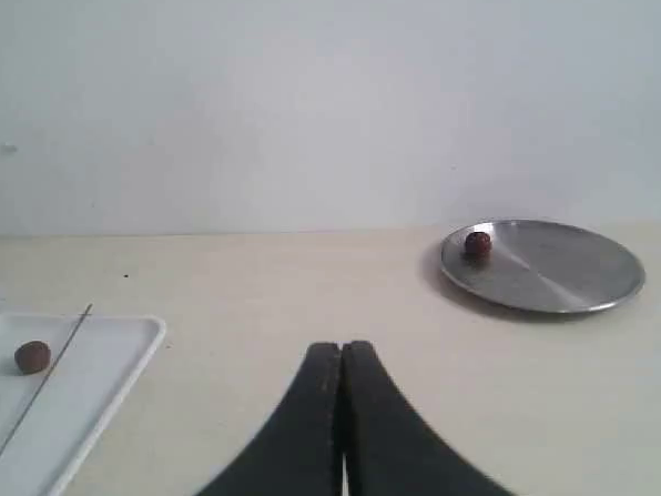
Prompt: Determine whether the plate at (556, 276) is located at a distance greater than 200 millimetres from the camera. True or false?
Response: True

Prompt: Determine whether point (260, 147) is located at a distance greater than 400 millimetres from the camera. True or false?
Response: True

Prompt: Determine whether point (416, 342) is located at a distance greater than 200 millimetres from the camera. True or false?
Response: True

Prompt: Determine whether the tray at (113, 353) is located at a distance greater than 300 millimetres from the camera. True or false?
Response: True

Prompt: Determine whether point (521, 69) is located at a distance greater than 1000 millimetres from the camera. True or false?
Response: False

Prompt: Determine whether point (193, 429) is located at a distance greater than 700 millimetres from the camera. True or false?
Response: False

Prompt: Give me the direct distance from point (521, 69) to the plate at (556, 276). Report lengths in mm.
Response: That's roughly 225 millimetres.

